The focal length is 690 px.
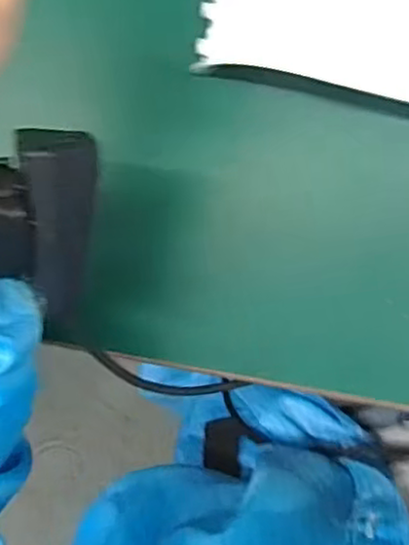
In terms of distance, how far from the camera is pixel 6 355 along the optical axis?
0.278 metres

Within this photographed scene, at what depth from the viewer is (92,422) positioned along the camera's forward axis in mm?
1248

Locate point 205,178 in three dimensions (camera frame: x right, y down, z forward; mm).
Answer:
(2, -56, 415)

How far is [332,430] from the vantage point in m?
0.456

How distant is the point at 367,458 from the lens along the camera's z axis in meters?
0.406

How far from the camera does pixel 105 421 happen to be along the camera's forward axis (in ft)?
4.083

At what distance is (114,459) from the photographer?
123.6 centimetres

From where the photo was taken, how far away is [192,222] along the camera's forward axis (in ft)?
1.377

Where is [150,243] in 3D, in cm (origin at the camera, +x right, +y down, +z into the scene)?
(-3.2, -1.7, 41.9)

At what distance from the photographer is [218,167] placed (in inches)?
16.10

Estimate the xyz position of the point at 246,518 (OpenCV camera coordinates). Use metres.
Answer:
(0.019, 0.109, 0.303)

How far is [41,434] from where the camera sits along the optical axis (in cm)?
124.6
